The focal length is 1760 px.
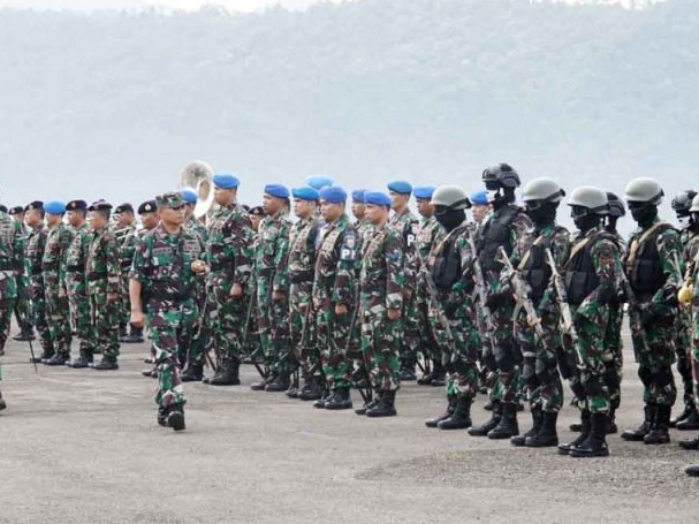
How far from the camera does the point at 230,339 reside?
2060 centimetres

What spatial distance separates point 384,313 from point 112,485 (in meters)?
5.12

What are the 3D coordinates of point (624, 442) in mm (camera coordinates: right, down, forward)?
(2316, 1521, 14752)

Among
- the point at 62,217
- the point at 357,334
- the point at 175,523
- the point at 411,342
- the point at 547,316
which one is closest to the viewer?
the point at 175,523

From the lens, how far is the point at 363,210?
1947 centimetres

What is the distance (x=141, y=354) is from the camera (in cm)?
2545

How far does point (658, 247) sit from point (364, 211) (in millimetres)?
5279

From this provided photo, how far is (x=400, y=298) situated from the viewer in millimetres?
16521

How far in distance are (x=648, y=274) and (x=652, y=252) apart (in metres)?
0.19

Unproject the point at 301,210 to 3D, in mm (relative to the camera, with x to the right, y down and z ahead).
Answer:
(-498, -534, 18221)

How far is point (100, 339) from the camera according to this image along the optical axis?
2316 centimetres

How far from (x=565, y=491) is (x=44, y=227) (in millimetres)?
14924

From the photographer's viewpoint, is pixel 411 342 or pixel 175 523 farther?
pixel 411 342

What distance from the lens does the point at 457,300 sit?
1581 centimetres

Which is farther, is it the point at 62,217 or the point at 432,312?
the point at 62,217

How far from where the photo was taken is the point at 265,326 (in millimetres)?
19993

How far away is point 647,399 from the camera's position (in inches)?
587

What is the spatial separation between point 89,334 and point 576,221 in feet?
35.1

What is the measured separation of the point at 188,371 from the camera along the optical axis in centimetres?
2106

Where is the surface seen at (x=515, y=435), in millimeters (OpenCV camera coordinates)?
(1395, 1463, 14779)

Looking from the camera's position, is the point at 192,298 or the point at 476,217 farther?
the point at 476,217

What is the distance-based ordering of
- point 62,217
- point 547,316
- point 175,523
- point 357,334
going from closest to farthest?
point 175,523
point 547,316
point 357,334
point 62,217

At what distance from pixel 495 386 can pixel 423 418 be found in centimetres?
172
